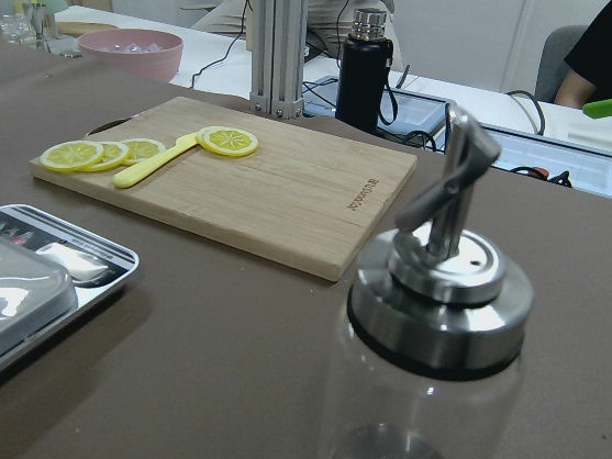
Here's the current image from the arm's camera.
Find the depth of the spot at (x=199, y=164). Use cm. 51.7
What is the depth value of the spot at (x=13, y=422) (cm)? 28.0
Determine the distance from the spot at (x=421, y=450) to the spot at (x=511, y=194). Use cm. 45.3
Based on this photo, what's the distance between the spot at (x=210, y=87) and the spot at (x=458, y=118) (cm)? 103.4
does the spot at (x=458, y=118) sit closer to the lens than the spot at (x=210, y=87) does yes
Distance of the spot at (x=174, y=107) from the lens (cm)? 64.7
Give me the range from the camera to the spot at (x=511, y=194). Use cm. 54.5
